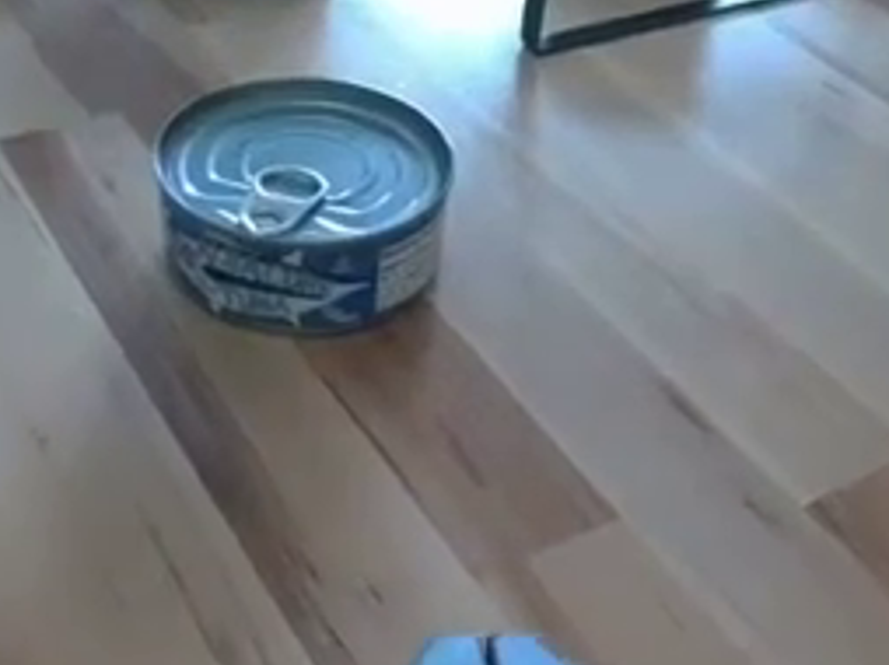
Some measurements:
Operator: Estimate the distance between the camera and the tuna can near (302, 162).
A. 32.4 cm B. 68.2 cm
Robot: A.
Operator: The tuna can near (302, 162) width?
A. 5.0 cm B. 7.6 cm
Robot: B.
